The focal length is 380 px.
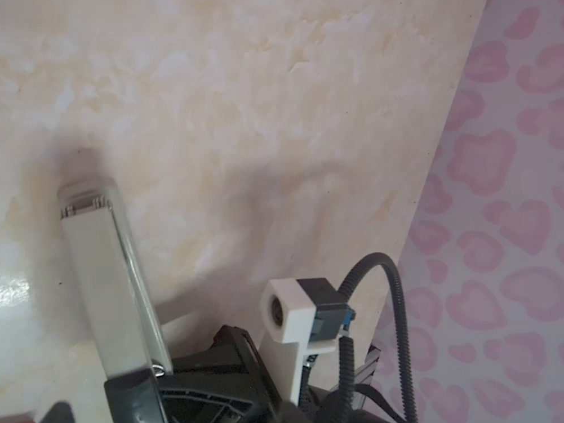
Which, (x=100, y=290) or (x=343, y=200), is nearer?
(x=100, y=290)

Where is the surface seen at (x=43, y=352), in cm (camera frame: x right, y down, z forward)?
(-14.4, 8.2, 20.2)

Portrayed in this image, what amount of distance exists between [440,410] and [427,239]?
275 mm

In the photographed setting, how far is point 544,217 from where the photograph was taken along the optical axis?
0.644m

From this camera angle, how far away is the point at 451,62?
1.853ft

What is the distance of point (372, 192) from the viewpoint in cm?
50.9

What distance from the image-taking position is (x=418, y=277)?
0.741m

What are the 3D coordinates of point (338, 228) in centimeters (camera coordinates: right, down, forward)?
(5.7, 1.8, 46.9)

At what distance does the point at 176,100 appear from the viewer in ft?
0.743

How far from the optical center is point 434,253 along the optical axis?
722 millimetres

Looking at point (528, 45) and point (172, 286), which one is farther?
point (528, 45)

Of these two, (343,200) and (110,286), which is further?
(343,200)

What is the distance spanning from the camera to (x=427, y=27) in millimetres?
475

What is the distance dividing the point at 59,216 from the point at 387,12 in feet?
1.142

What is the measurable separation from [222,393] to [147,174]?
0.478 ft

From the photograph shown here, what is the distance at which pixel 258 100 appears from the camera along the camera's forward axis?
0.946 ft

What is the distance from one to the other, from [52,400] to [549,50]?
0.696 m

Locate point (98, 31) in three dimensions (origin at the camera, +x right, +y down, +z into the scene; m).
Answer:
(-0.091, -0.086, 0.173)

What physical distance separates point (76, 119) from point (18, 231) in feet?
0.207

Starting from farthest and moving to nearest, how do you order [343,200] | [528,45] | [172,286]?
1. [528,45]
2. [343,200]
3. [172,286]

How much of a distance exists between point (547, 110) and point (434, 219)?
0.635 ft

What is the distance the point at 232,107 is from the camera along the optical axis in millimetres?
269

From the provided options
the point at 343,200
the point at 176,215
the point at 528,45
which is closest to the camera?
the point at 176,215
